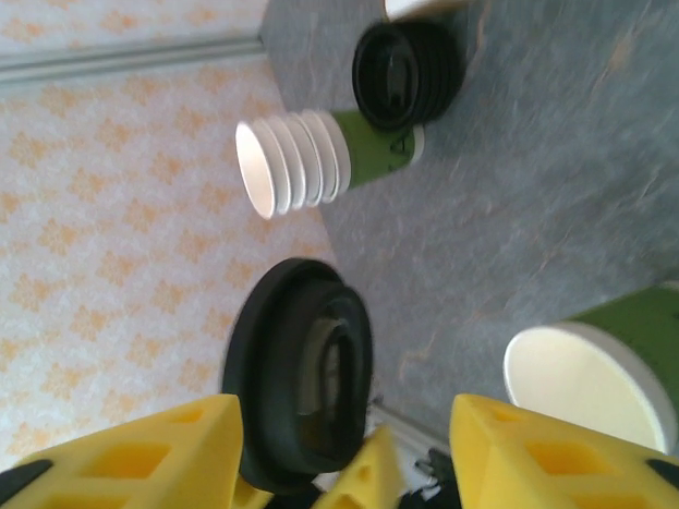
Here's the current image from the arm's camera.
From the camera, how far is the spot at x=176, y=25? Depth: 69.1cm.
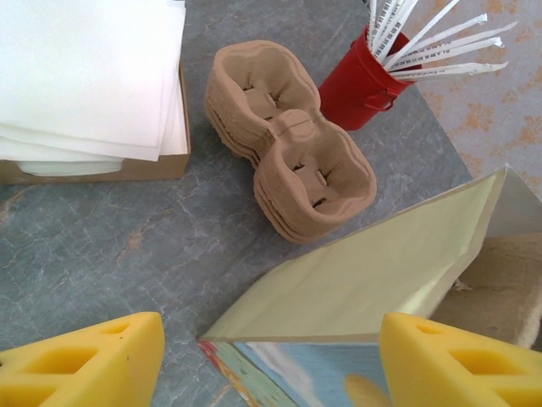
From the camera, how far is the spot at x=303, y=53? Depth: 53.0cm.
